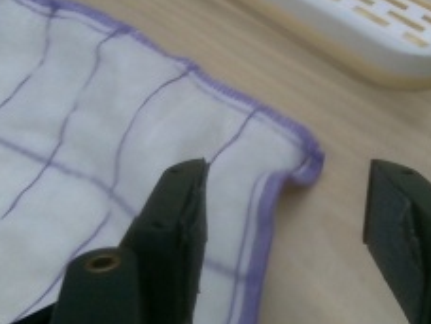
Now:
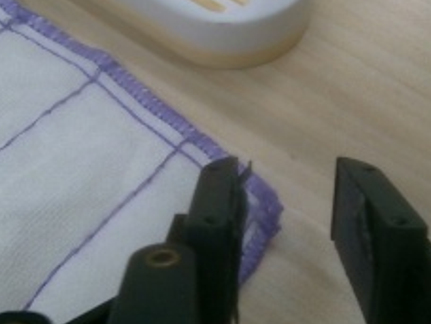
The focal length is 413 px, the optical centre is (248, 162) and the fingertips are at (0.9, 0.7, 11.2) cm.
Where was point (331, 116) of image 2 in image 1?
out of view
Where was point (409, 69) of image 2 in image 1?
out of view
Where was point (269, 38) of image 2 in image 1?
out of view
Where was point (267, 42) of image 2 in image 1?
out of view
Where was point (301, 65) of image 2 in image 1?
out of view
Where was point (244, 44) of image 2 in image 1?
[424, 73]
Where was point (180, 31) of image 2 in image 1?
[377, 59]
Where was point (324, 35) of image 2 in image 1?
out of view
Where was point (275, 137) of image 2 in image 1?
out of view
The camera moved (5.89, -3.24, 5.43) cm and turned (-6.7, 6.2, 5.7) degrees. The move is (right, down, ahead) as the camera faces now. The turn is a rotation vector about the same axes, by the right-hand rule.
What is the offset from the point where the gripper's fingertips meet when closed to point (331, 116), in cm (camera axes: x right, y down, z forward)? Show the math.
Same point in image 1: out of view, so can't triangulate
Depth by eye ≈ 14.9 cm
Right of the camera = (x - centre x) * depth / focal length = (331 - 248) * 14.9 / 413 = 3.0 cm
Down from the camera = (y - centre y) * depth / focal length = (116 - 162) * 14.9 / 413 = -1.7 cm
Offset = (right, down, depth) - fingertips = (3.0, -1.7, 14.9) - (0.9, 0.7, 11.2) = (2.1, -2.4, 3.7) cm
Between the fingers? no
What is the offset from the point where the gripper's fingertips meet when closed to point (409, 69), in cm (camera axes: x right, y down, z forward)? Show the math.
Same point in image 1: out of view, so can't triangulate
Depth by eye ≈ 15.8 cm
Right of the camera = (x - centre x) * depth / focal length = (409 - 248) * 15.8 / 413 = 6.2 cm
Down from the camera = (y - centre y) * depth / focal length = (69 - 162) * 15.8 / 413 = -3.6 cm
Offset = (right, down, depth) - fingertips = (6.2, -3.6, 15.8) - (0.9, 0.7, 11.2) = (5.3, -4.3, 4.6) cm
Between the fingers? no
